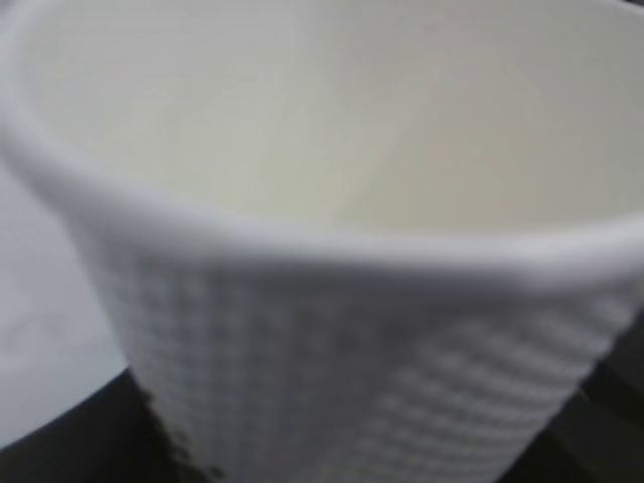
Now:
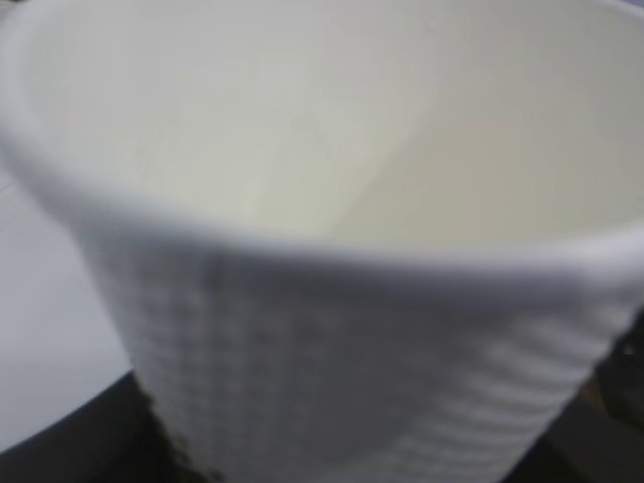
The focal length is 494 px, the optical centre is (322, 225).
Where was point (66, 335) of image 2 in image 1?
out of view
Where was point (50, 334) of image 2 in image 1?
out of view
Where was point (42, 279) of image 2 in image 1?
out of view
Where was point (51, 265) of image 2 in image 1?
out of view
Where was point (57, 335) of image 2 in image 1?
out of view
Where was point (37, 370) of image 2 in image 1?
out of view
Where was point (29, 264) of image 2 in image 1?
out of view
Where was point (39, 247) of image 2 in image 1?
out of view
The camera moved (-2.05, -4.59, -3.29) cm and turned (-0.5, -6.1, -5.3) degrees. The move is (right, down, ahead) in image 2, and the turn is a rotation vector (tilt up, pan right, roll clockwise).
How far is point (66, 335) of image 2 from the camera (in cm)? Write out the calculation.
In image 1: out of view, so can't triangulate
Depth ≈ 43.3 cm
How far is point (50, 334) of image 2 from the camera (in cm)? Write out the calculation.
In image 1: out of view, so can't triangulate
Depth ≈ 43.4 cm
